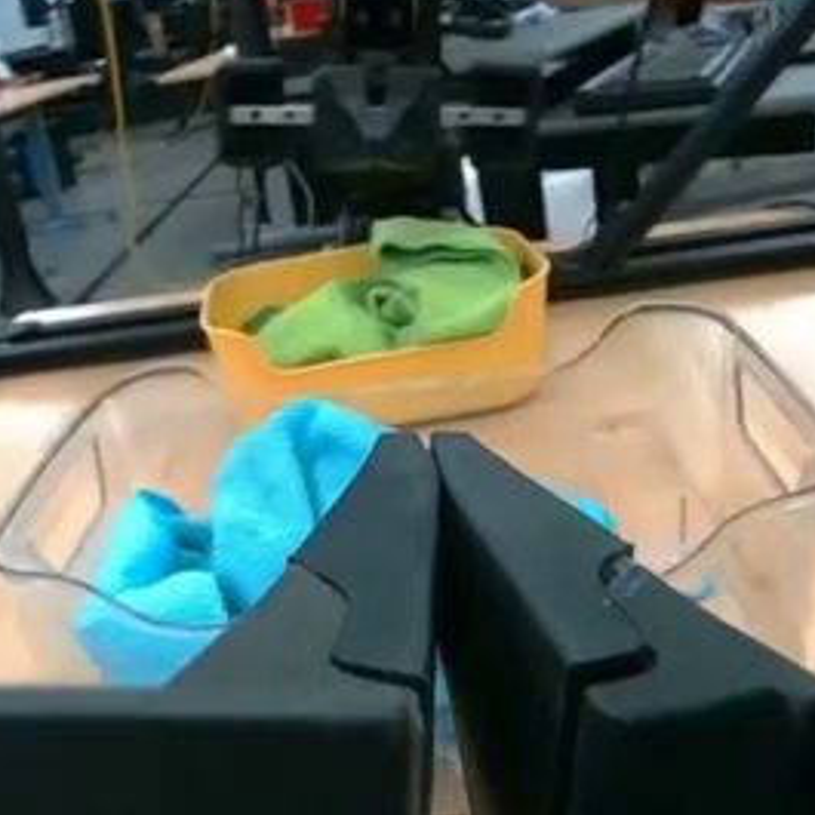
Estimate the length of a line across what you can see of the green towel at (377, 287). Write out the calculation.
Actual size ≈ 13.6 cm
Opposite edges: (295, 301), (513, 264)
Apparent size = √((513 - 295)² + (301 - 264)²) = 221 px
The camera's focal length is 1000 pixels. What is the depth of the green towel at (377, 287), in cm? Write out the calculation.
Depth = focal length × actual size / apparent size = 1000 × 13.6 / 221 = 61.5 cm
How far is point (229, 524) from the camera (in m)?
0.358
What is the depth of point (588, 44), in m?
1.252
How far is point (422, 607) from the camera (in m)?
0.069
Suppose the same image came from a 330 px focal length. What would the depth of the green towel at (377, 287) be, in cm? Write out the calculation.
Depth = focal length × actual size / apparent size = 330 × 13.6 / 221 = 20.3 cm
